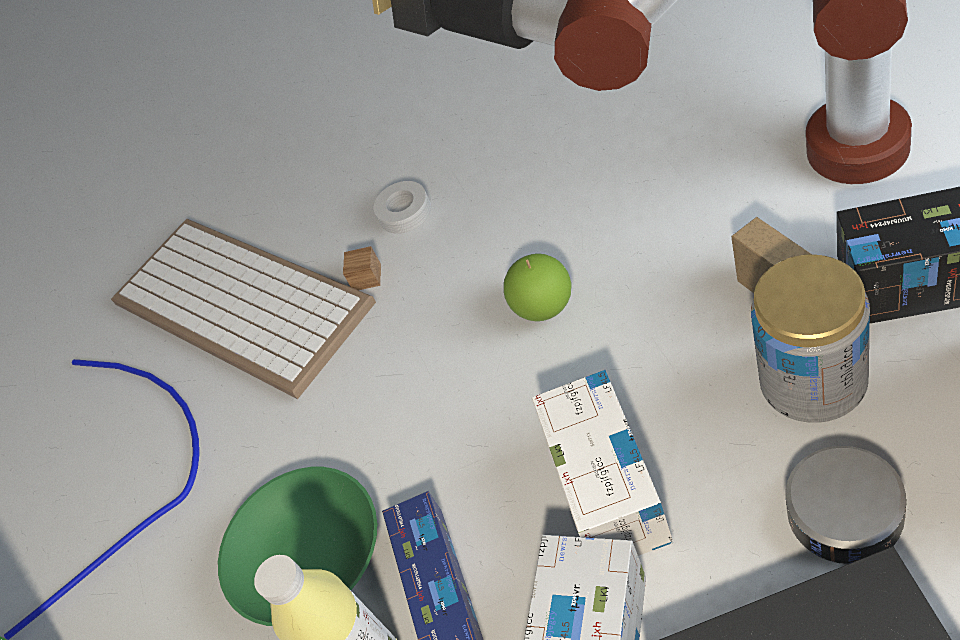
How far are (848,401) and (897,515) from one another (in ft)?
0.357

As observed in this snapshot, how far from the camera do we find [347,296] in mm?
1056

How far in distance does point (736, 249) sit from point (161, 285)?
62.9cm

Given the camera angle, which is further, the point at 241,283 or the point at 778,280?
the point at 241,283

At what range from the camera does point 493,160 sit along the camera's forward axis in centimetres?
114.2

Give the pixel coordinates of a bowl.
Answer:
(299, 529)

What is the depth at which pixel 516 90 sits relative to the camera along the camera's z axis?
120.3cm

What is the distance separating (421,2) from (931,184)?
1.635 feet

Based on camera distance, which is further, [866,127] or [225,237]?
[225,237]

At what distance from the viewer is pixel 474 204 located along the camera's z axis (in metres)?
1.109

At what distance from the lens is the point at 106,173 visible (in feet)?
4.378

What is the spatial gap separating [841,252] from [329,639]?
0.531 metres

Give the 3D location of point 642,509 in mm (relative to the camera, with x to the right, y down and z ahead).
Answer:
(120, 141, 763)

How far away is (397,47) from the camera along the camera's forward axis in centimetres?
132.1

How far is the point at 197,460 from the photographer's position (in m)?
0.997

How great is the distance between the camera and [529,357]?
0.965 metres

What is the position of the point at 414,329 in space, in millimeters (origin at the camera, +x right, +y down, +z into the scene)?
(-65, 9, 1026)
